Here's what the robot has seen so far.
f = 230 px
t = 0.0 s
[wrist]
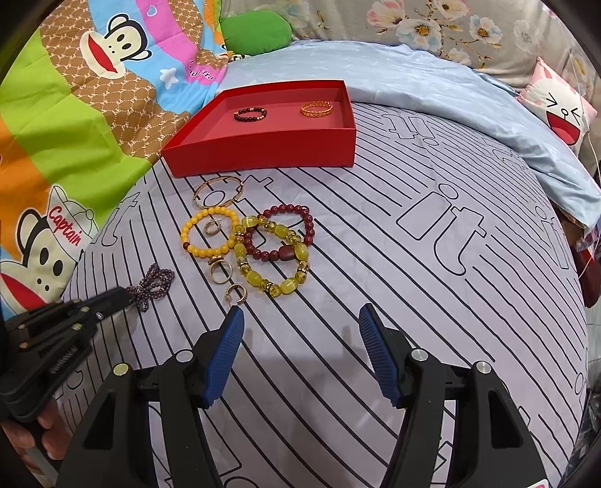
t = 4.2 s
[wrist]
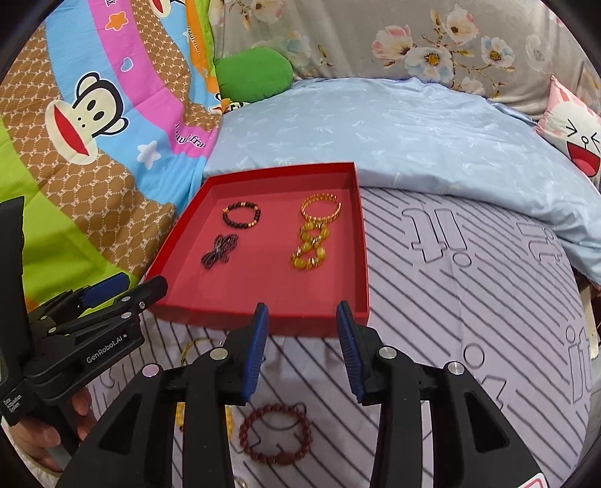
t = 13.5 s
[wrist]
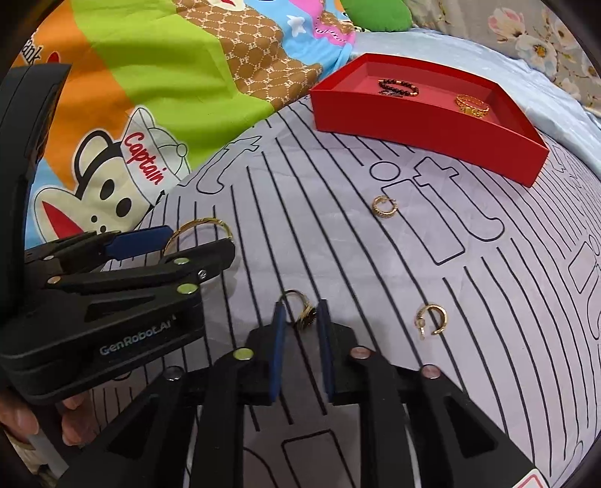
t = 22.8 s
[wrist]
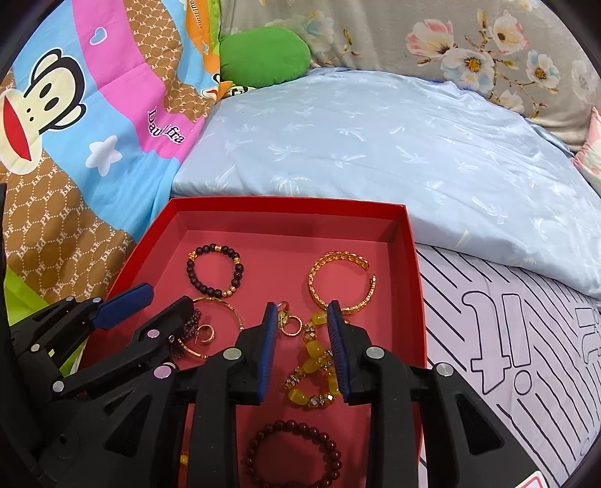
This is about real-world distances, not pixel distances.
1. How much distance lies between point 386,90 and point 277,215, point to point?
57.8 cm
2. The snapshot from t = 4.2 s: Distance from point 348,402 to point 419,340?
8.5 cm
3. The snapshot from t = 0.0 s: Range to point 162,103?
35.9 cm
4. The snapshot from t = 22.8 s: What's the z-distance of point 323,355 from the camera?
15.0 cm
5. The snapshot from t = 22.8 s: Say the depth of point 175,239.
23.8 cm
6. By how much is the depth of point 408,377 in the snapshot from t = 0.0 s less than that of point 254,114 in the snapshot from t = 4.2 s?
54.6 cm
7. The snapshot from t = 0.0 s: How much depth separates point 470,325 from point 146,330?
2.1 cm
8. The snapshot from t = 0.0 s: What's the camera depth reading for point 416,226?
19.8 cm
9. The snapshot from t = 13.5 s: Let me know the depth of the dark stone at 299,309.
13.1 cm
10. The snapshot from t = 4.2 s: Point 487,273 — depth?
21.1 cm
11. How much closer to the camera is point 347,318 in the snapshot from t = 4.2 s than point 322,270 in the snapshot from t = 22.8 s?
10.3 cm
